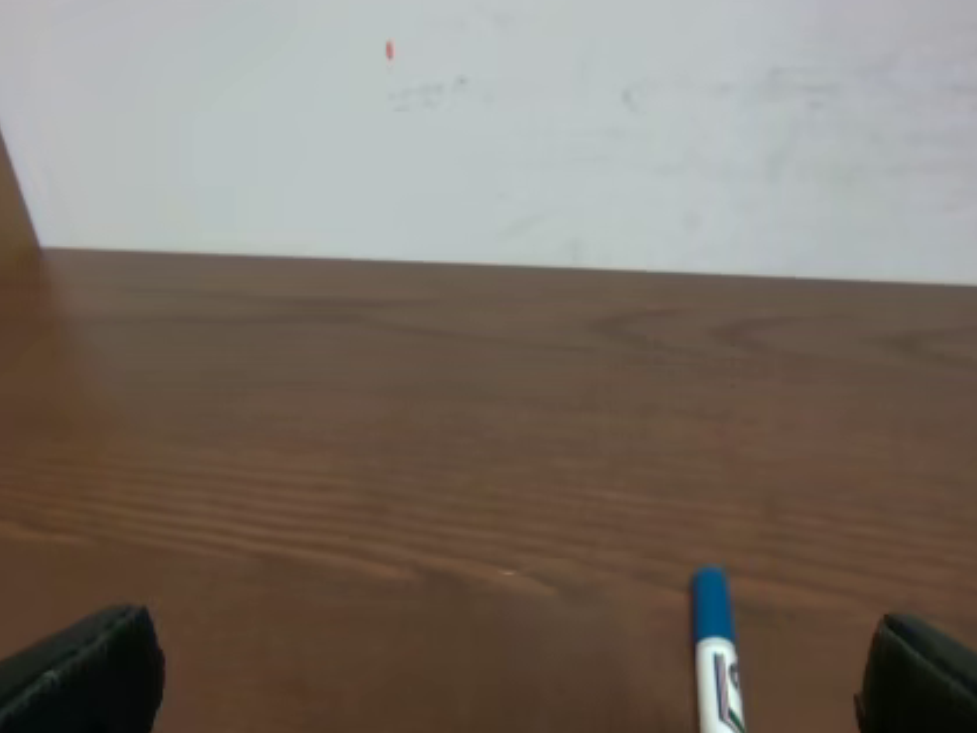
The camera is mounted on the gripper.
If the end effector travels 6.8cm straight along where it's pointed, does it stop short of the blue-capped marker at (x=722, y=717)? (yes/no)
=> yes
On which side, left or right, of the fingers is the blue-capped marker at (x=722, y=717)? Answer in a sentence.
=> Measured against the claw, the blue-capped marker at (x=722, y=717) lies right.
